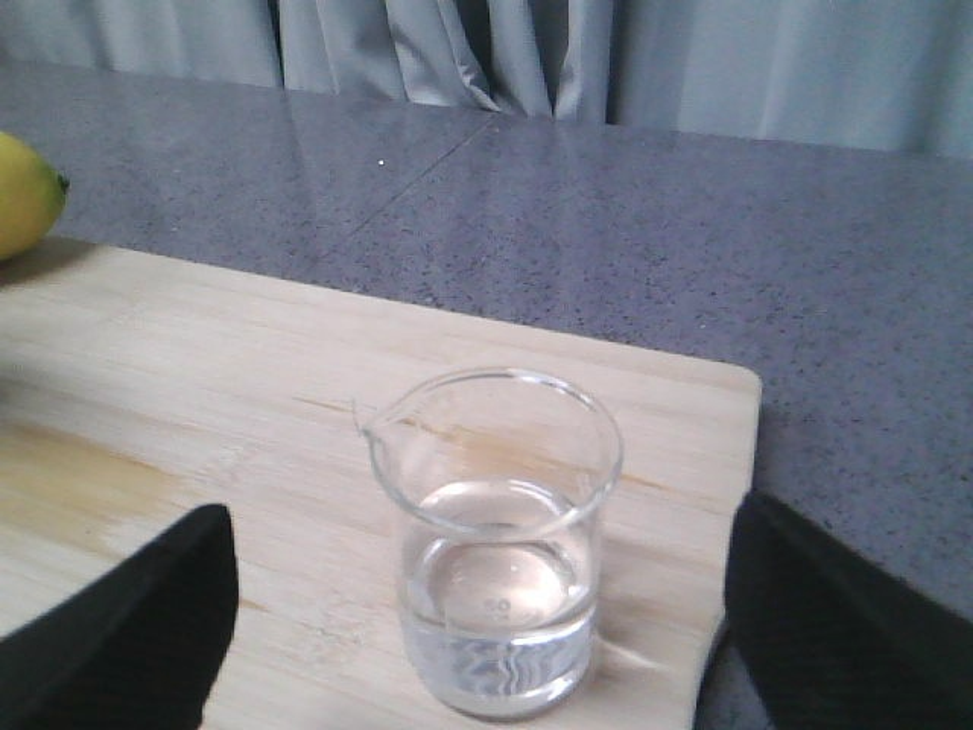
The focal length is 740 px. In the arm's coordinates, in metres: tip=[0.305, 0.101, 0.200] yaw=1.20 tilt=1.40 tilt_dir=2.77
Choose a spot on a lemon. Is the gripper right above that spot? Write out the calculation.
Lemon: pixel (32, 186)
Where the gripper would land: below the picture
Offset right in the picture ≈ -0.192 m
Offset up in the picture ≈ 0.228 m
Picture right, in the arm's axes = (cos(yaw), sin(yaw)) = (cos(1.20), sin(1.20)) = (0.362, 0.932)
Picture up, in the arm's axes = (-sin(yaw), cos(yaw)) = (-0.932, 0.362)
Move = offset right × picture right + offset up × picture up = -0.192 × (0.362, 0.932) + 0.228 × (-0.932, 0.362) = (-0.282, -0.096) m
Target = tip + move = (0.305, 0.101) + (-0.282, -0.096) = (0.023, 0.005) m
Distance to move = √((-0.282)² + (-0.096)²) = 0.298 m
Lined up (within 0.02 m)? 0.298 ≥ 0.02, so no
